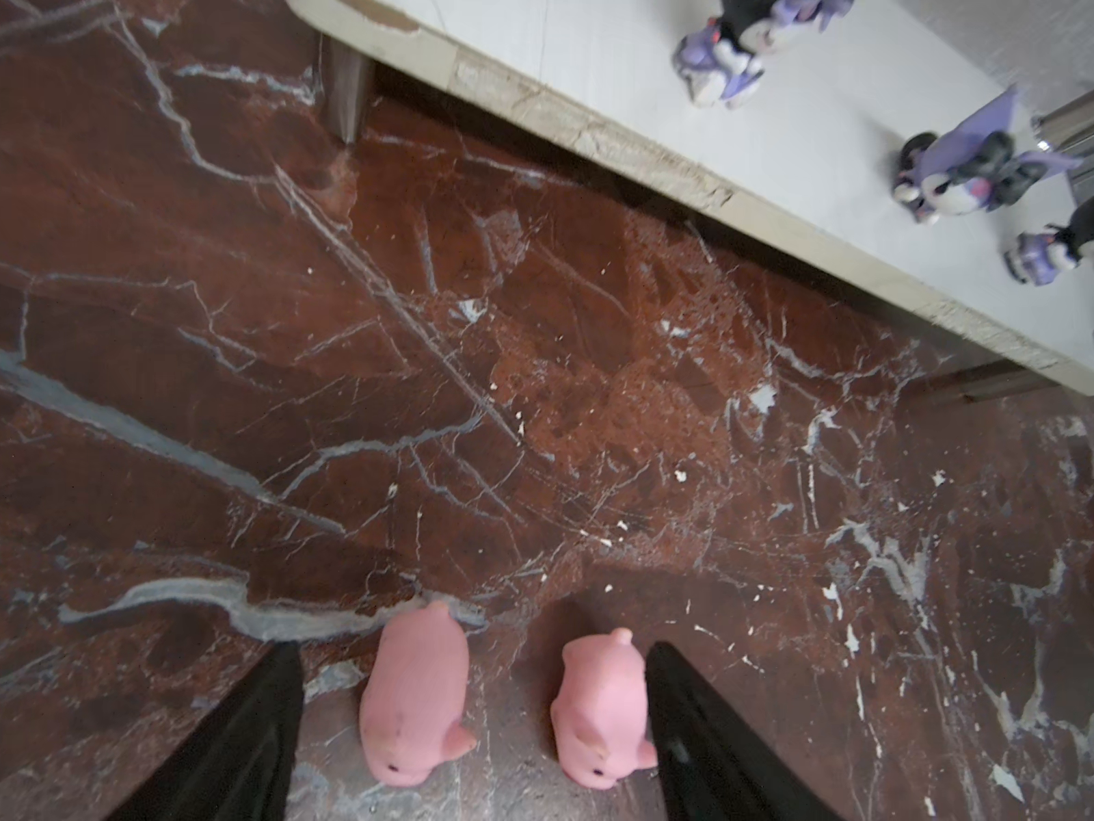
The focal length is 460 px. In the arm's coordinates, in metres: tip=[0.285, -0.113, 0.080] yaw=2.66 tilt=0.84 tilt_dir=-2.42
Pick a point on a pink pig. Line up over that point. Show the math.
Pink pig: pixel (411, 711)
Where the gripper would land: (413, 639)
Gap right in the image ≈ 0.000 m
Gap up in the image ≈ -0.017 m
Image right, in the arm's axes = (cos(yaw), sin(yaw)) = (cos(2.66), sin(2.66)) = (-0.886, 0.463)
Image up, in the arm's axes = (-sin(yaw), cos(yaw)) = (-0.463, -0.886)
Move = gap right · image right + gap up · image up = 0.000 · (-0.886, 0.463) + (-0.017) · (-0.463, -0.886) = (0.008, 0.015) m
New position = tip + move = (0.285, -0.113) + (0.008, 0.015) = (0.293, -0.098) m
Distance to move = √(0.008² + 0.015²) = 0.017 m
Lined up to begin with (within 0.02 m)? 0.017 < 0.02, so yes
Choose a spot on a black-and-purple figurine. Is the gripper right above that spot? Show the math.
Black-and-purple figurine: pixel (716, 61)
Where the gripper would land: (413, 639)
Gap right in the image ≈ 0.093 m
Gap up in the image ≈ 0.187 m
Image right, in the arm's axes = (cos(yaw), sin(yaw)) = (cos(2.66), sin(2.66)) = (-0.886, 0.463)
Image up, in the arm's axes = (-sin(yaw), cos(yaw)) = (-0.463, -0.886)
Move = gap right · image right + gap up · image up = 0.093 · (-0.886, 0.463) + 0.187 · (-0.463, -0.886) = (-0.169, -0.123) m
New position = tip + move = (0.285, -0.113) + (-0.169, -0.123) = (0.116, -0.236) m
Distance to move = √((-0.169)² + (-0.123)²) = 0.209 m
Lined up (within 0.02 m)? 0.209 ≥ 0.02, so no
